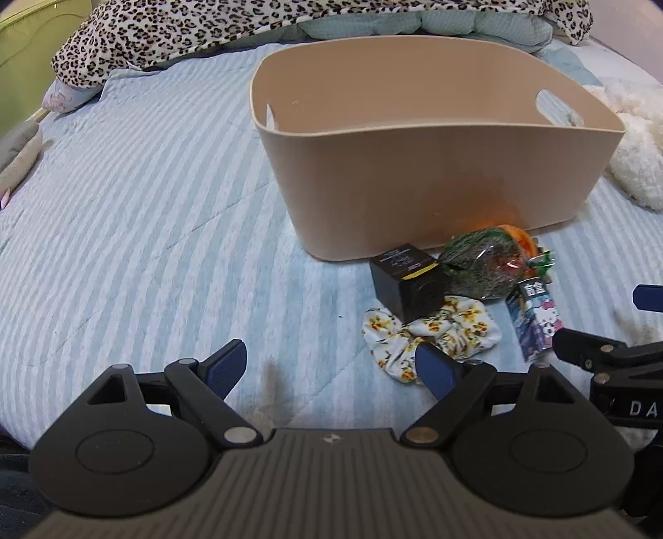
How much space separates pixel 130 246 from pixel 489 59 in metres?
0.430

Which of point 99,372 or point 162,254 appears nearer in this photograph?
point 99,372

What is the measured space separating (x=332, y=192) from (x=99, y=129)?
573 millimetres

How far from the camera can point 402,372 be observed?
0.161m

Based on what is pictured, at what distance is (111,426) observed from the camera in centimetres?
5.2

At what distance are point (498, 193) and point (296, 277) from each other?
14.9 cm

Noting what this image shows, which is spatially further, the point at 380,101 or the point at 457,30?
the point at 457,30

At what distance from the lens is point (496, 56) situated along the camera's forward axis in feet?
0.823

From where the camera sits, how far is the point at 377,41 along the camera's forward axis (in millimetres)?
244

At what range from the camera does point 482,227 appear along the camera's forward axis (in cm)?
20.2

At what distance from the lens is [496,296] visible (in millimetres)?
188

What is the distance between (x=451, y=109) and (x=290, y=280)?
0.905 feet

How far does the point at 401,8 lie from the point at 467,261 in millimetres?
664

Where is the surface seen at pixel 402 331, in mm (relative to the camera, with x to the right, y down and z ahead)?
(41, 36, 178)

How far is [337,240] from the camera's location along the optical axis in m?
0.200

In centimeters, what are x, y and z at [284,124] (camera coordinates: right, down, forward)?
(-4.6, -14.0, 27.1)

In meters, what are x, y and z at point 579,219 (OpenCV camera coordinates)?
(0.247, -0.051, 0.234)

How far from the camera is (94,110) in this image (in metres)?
0.502

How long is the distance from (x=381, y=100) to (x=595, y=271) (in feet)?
0.908

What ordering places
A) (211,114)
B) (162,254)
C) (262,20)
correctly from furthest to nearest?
(262,20) > (211,114) > (162,254)

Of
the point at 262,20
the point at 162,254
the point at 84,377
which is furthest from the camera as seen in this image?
the point at 262,20

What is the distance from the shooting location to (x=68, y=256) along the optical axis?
0.251 m

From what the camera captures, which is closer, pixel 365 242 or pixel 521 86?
pixel 365 242
